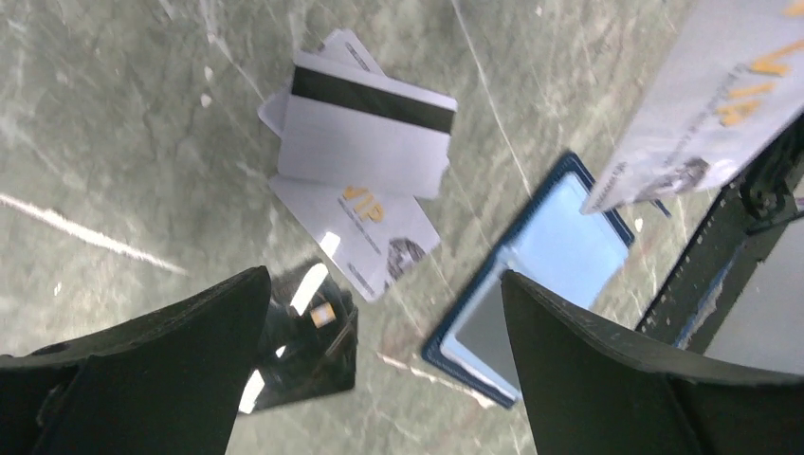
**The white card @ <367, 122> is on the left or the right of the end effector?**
Hmm, left.

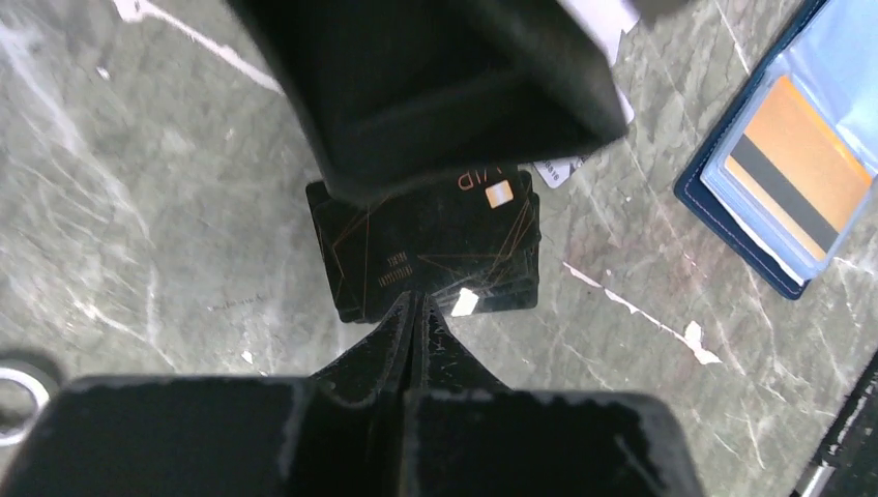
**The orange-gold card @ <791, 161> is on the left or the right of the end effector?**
Hmm, right.

